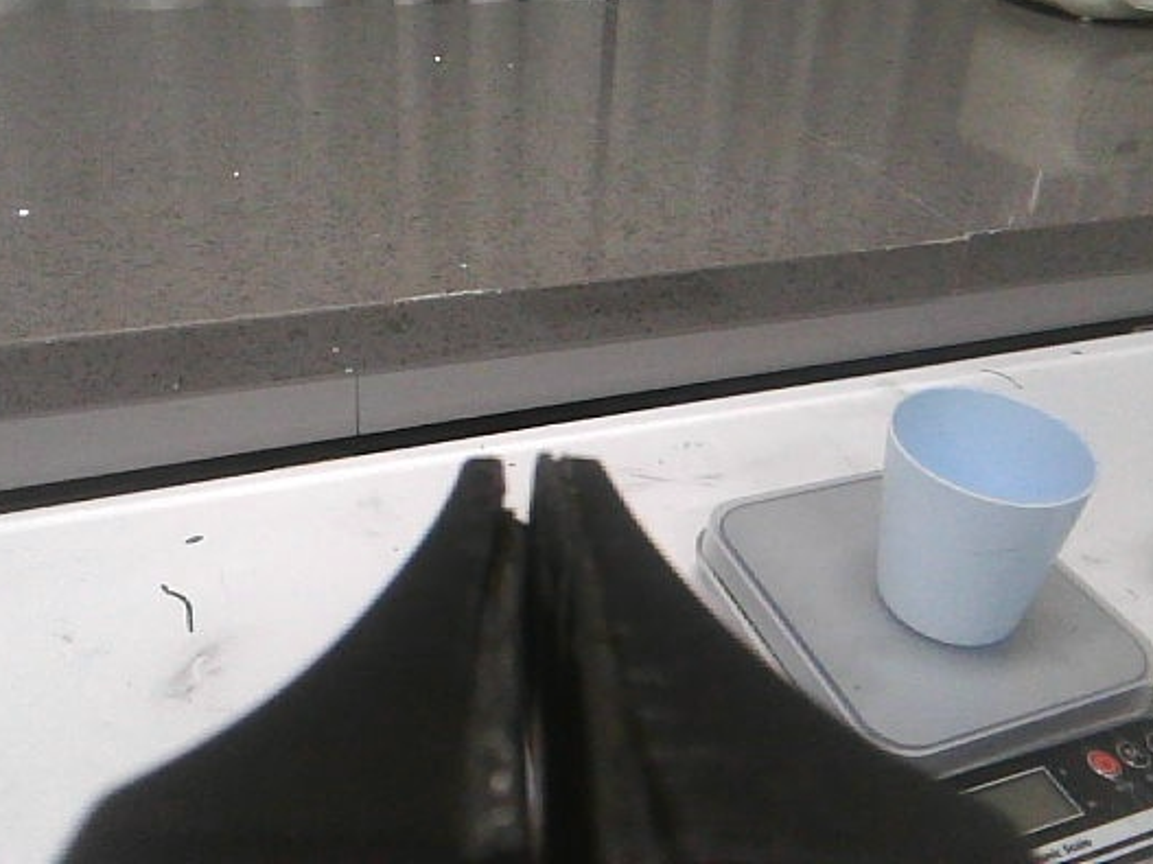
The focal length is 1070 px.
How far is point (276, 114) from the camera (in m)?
0.806
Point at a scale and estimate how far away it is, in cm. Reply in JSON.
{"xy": [1053, 722], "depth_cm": 41.0}
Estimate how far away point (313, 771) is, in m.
0.063
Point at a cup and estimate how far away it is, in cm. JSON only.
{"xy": [990, 508], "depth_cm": 38.7}
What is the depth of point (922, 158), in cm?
77.1
